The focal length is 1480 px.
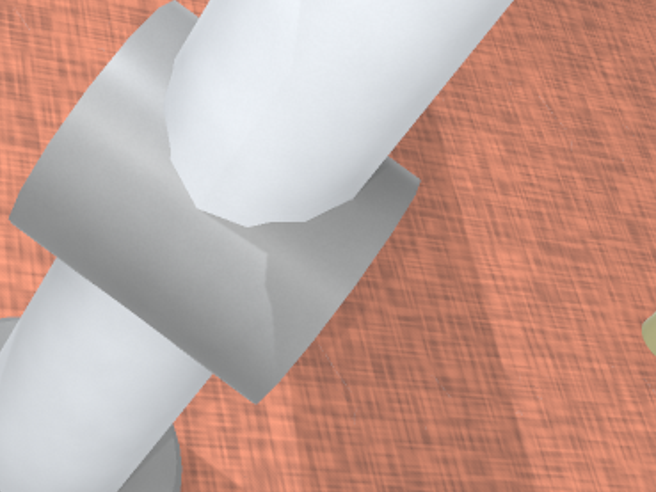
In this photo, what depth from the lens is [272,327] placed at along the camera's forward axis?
410mm

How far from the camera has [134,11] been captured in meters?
0.762

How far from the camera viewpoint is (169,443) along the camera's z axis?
572 mm

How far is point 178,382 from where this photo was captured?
0.468 metres

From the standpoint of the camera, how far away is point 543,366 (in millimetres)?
751

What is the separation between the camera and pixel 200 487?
610 millimetres

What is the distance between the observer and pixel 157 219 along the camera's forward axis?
406 mm
